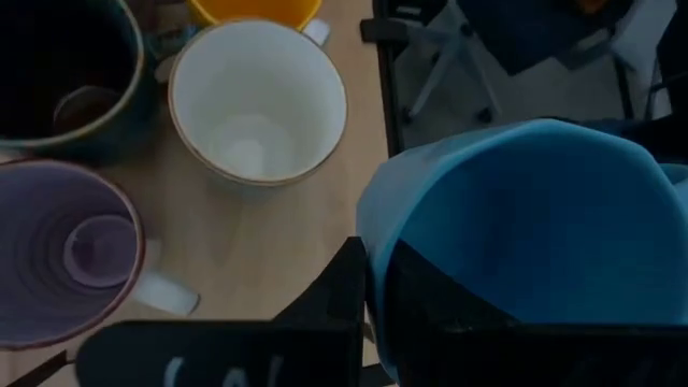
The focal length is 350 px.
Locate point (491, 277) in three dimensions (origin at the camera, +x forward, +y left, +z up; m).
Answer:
(0.147, -0.062, -0.034)

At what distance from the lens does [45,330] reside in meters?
0.164

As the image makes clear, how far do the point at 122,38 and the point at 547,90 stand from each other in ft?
5.572

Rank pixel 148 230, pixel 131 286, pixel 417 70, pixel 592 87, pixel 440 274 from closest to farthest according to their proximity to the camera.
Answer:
pixel 440 274, pixel 131 286, pixel 148 230, pixel 417 70, pixel 592 87

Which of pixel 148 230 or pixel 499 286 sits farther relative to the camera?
pixel 148 230

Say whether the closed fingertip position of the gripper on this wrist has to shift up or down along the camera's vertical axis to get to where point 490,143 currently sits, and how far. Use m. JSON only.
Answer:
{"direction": "up", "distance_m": 0.033}

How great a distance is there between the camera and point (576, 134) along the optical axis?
0.089 meters

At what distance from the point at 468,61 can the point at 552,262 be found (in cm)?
137.3

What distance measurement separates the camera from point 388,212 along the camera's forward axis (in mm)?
92

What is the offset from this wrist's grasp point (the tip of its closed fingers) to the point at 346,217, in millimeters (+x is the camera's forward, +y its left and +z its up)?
(256, 10, -2)

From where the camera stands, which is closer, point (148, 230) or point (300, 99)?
point (300, 99)

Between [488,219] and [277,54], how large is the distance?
14.3 cm

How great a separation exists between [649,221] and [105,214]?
29.0 cm

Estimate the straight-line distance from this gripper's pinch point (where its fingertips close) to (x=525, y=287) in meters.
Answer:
0.066

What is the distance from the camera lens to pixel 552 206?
0.408ft

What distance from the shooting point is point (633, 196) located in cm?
10.0

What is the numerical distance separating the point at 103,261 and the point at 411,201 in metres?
0.247

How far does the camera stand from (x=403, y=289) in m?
0.078

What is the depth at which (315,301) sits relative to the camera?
6.6 cm

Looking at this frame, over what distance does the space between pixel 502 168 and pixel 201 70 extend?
15.4 cm

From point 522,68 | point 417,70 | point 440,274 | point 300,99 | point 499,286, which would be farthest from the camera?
point 417,70

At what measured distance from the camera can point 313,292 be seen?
7.0 centimetres

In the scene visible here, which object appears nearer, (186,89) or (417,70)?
(186,89)

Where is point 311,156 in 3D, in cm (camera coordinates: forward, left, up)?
(19.3, 2.0, 2.3)

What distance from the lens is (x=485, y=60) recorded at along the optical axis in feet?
4.583

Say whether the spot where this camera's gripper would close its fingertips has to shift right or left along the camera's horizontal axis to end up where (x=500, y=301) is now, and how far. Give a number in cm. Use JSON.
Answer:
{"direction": "right", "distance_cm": 5.2}

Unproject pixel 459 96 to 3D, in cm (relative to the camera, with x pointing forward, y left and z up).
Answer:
(134.9, -43.9, 39.3)
